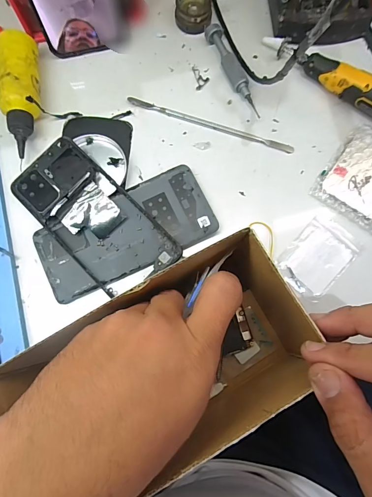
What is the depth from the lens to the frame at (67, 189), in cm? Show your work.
Edges: (40, 154), (157, 271)
True size across the line of sight ~ 14.7 cm
Apparent size = sqrt((157 - 40)**2 + (271 - 154)**2) = 165 px
Focal length ~ 320 px
Depth = focal length * true size / apparent size = 320 * 14.7 / 165 = 28.5 cm
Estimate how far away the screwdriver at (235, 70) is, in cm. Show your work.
Edges: (209, 25), (258, 118)
True size across the line of sight ~ 10.7 cm
Apparent size = sqrt((258 - 209)**2 + (118 - 25)**2) = 105 px
Depth = focal length * true size / apparent size = 320 * 10.7 / 105 = 32.6 cm
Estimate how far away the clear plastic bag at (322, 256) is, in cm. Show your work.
Edges: (343, 228), (292, 286)
True size across the line of sight ~ 6.9 cm
Apparent size = sqrt((343 - 292)**2 + (286 - 228)**2) = 77 px
Depth = focal length * true size / apparent size = 320 * 6.9 / 77 = 28.7 cm
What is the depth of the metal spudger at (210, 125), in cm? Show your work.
Edges: (127, 99), (294, 150)
True size across the line of sight ~ 17.4 cm
Apparent size = sqrt((294 - 127)**2 + (150 - 99)**2) = 175 px
Depth = focal length * true size / apparent size = 320 * 17.4 / 175 = 31.8 cm
